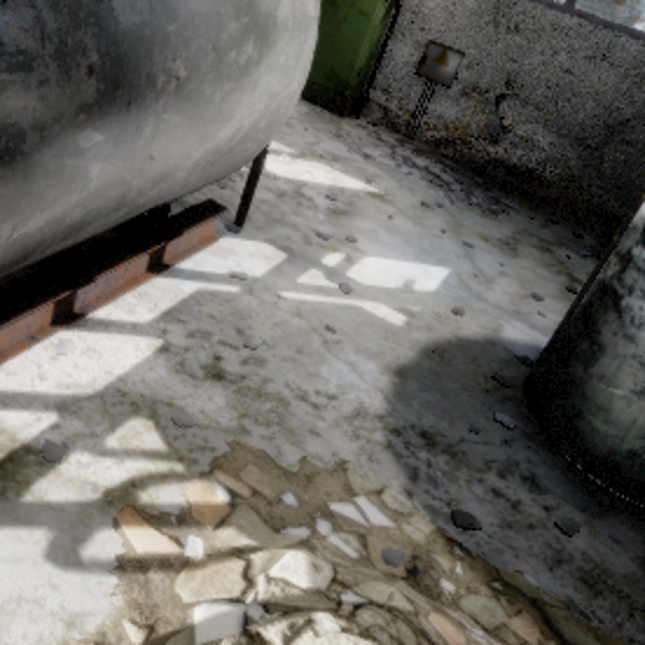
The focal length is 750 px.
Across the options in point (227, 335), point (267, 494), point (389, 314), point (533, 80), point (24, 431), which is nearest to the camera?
point (24, 431)

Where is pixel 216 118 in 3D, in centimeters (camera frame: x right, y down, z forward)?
(-81, -153, 546)

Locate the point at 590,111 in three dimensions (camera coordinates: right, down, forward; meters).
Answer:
(3.95, -3.24, 11.95)

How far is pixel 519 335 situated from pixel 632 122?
5.35 metres

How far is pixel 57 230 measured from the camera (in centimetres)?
451

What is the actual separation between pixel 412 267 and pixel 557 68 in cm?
516

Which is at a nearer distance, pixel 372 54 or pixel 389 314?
pixel 389 314

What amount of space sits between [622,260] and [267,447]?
10.4ft

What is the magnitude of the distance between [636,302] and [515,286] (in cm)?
319

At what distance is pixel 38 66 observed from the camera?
137 inches

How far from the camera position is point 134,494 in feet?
15.1

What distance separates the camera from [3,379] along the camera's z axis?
4.95m

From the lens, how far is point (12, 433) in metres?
4.61

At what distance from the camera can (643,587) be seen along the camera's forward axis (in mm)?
5661

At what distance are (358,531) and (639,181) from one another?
9.08 meters

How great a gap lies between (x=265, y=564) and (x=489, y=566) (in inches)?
68.6

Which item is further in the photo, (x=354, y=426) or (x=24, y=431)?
(x=354, y=426)

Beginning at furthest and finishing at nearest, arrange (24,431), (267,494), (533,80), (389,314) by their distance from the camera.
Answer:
(533,80), (389,314), (267,494), (24,431)

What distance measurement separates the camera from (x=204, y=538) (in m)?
4.50

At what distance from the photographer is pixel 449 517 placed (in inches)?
217

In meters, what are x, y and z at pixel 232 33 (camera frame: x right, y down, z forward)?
(-0.65, -2.05, 5.16)

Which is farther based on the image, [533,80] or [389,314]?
[533,80]

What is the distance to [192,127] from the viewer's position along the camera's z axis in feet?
17.1
